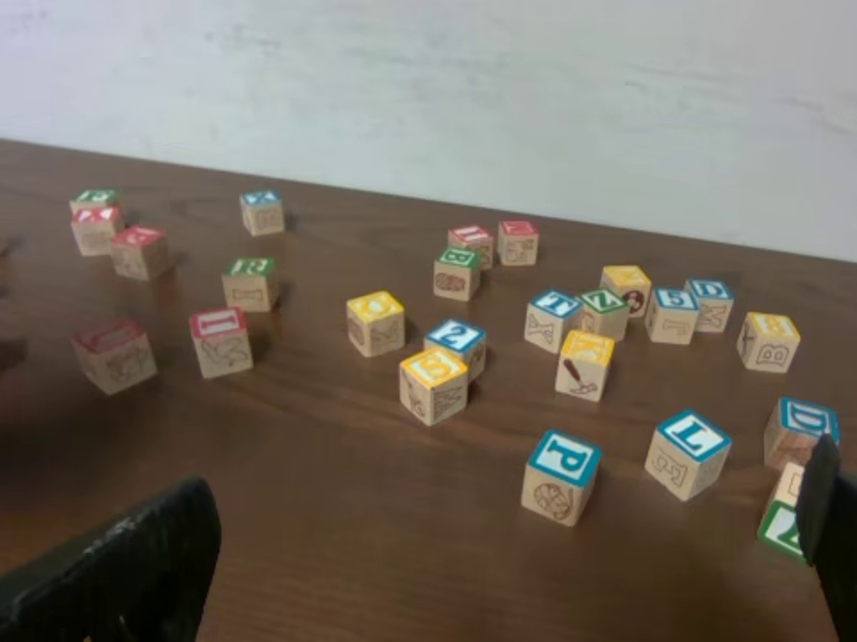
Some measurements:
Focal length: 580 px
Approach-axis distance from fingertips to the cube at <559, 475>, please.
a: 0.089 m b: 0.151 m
b

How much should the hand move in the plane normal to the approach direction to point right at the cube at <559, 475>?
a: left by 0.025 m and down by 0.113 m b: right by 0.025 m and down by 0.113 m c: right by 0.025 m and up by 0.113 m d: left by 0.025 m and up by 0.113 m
b

